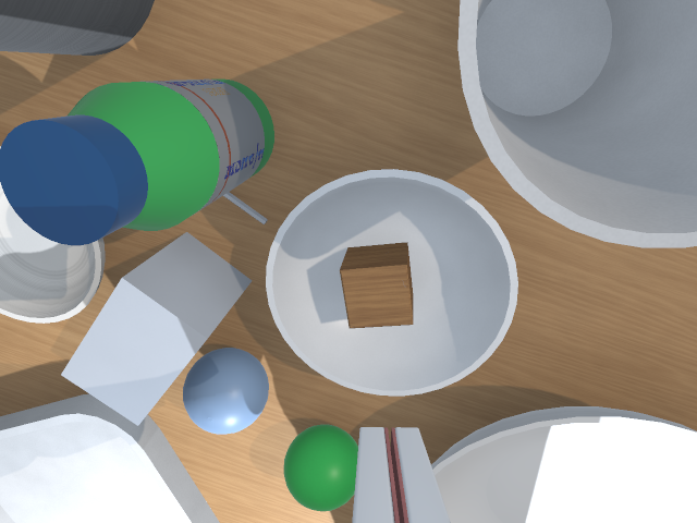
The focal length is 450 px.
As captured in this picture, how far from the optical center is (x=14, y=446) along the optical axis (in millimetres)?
299

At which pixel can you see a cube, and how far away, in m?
[378, 286], 0.187 m

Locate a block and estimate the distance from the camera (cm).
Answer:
(155, 326), 18.2 cm

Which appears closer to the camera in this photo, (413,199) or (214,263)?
(413,199)

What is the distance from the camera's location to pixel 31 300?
0.778 feet

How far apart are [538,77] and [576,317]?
0.112 m

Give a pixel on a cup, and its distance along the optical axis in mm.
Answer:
(589, 110), 162 mm

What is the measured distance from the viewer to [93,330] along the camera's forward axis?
18.7cm

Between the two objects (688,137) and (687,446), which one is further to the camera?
(687,446)

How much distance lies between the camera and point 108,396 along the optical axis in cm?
20.0

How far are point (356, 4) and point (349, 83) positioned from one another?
29 millimetres

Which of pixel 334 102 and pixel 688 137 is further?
pixel 334 102

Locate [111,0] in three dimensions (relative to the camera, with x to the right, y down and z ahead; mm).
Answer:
(-86, -94, 163)

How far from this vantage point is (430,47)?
0.589 feet

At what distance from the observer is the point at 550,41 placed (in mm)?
170

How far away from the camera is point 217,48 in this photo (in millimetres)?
190

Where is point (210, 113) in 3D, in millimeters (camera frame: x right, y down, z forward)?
(-44, -47, 144)

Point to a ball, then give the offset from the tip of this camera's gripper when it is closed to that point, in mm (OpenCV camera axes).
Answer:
(225, 390), offset (-67, 18, 111)

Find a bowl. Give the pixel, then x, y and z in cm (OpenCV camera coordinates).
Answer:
(443, 281), at (4.5, 1.0, 21.3)

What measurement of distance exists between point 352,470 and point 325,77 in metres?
0.189

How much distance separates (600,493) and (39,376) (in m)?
0.334

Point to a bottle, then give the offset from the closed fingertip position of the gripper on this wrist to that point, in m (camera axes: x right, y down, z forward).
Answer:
(134, 157), offset (-0.062, -0.068, 0.010)

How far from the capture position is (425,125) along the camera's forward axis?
0.627 feet
